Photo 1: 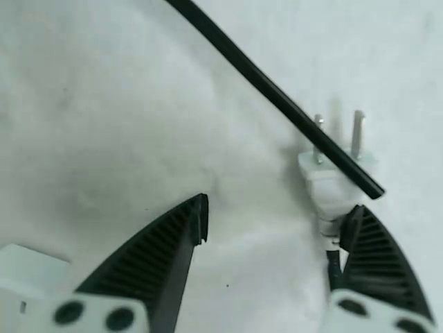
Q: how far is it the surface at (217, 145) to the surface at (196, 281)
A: 6.3 cm
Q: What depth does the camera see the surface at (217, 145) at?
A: 11.4 cm
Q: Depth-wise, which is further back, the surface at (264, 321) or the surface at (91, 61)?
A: the surface at (264, 321)
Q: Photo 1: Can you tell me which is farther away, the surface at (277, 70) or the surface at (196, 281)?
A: the surface at (196, 281)
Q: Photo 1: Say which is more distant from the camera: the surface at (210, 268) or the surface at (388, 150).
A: the surface at (210, 268)
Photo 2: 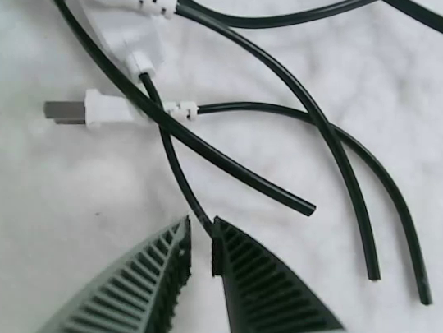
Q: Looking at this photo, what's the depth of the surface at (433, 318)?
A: 13.3 cm
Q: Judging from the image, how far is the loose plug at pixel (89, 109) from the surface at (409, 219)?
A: 11.1 cm
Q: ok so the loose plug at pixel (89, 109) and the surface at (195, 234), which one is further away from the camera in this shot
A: the surface at (195, 234)
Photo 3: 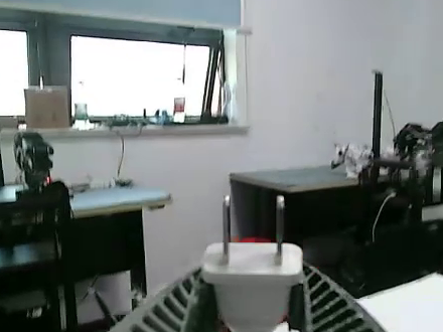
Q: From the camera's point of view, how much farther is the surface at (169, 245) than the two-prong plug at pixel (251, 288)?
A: 192.4 cm
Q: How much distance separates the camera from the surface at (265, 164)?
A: 218.0 cm
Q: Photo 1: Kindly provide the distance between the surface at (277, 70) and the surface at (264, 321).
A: 11.0 cm
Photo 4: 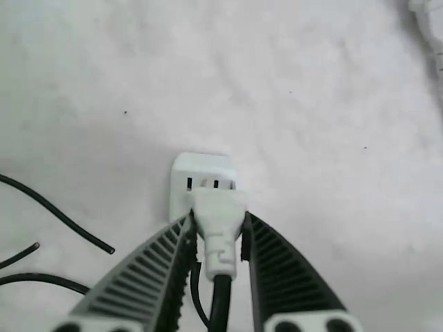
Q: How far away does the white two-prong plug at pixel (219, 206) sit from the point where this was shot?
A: 12.4 cm
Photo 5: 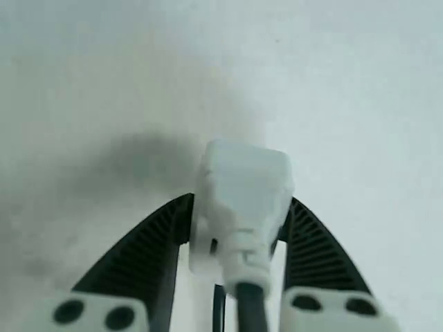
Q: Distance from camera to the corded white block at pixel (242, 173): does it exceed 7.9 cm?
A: yes
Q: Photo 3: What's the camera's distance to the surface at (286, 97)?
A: 217.5 cm
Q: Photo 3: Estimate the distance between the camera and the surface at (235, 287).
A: 11.5 cm
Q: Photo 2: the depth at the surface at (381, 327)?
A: 13.3 cm
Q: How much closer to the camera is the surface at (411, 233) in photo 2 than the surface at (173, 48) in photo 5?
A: 2.1 cm
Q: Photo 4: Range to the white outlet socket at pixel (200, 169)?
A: 14.4 cm
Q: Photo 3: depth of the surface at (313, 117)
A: 224.9 cm
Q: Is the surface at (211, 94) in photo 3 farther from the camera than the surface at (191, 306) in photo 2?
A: yes
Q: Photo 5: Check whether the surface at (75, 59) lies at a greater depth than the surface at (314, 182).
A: no
